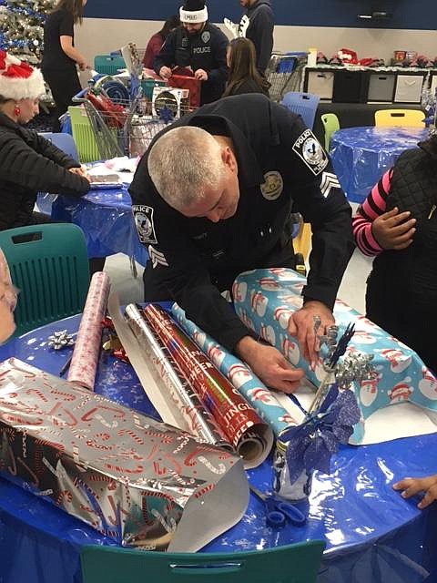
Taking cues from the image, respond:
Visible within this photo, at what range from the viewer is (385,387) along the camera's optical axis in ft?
4.25

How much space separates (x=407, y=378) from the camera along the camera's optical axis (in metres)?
1.31

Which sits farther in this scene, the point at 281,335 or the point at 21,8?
the point at 21,8

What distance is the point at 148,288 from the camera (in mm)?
1957

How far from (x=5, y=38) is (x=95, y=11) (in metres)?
1.47

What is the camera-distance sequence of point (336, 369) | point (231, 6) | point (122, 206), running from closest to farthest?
point (336, 369) < point (122, 206) < point (231, 6)

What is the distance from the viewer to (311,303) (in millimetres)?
1464

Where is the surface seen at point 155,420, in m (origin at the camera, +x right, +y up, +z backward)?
(-0.12, -0.24, -1.18)

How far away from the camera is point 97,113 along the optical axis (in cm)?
311

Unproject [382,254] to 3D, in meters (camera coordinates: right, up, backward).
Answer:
(0.50, 0.11, -1.89)

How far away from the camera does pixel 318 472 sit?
3.86ft

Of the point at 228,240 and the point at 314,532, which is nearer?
the point at 314,532

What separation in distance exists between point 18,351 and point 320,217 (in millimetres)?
891

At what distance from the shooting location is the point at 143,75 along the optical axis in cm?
351

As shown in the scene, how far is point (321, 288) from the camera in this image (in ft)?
4.99

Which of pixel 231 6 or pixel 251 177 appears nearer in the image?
pixel 251 177

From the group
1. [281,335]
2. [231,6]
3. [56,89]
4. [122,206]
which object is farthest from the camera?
[231,6]

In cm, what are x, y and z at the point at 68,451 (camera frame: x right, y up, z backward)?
(-25, -27, -104)

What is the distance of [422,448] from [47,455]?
28.3 inches

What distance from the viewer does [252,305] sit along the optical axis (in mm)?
1597

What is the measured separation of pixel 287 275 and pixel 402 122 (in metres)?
3.69

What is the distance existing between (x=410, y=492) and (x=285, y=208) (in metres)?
0.96

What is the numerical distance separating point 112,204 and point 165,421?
162 cm
